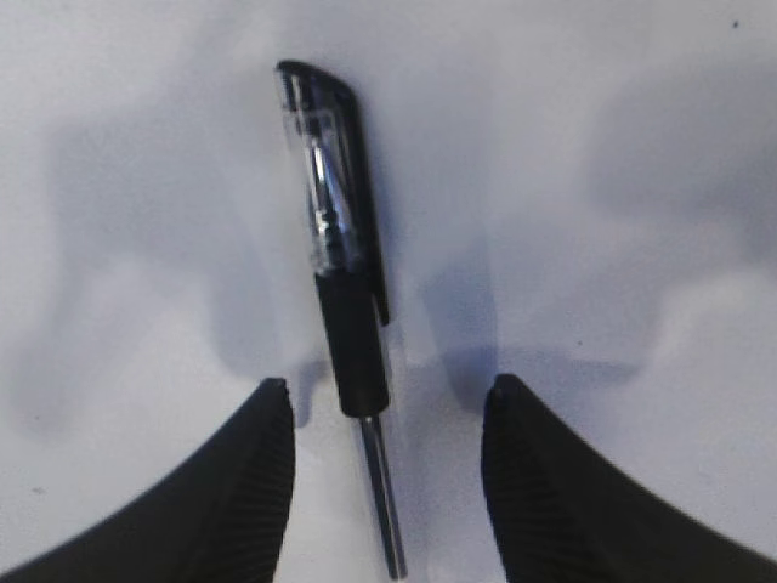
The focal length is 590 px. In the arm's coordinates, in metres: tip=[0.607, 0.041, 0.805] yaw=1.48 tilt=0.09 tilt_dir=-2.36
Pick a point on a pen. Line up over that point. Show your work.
Pen: pixel (346, 305)
Spot straight below the gripper: (385, 394)
Gap right in the picture ≈ -0.008 m
Gap up in the picture ≈ 0.018 m
Picture right, in the arm's axes = (cos(yaw), sin(yaw)) = (cos(1.48), sin(1.48)) = (0.091, 0.996)
Picture up, in the arm's axes = (-sin(yaw), cos(yaw)) = (-0.996, 0.091)
Move = gap right * picture right + gap up * picture up = -0.008 * (0.091, 0.996) + 0.018 * (-0.996, 0.091) = (-0.019, -0.006) m
Target = tip + move = (0.607, 0.041) + (-0.019, -0.006) = (0.588, 0.035) m
Length of the move = sqrt((-0.019)^2 + (-0.006)^2) = 0.01992 m
Lined up before moving (within 0.02 m)? 0.01992 < 0.02, so yes
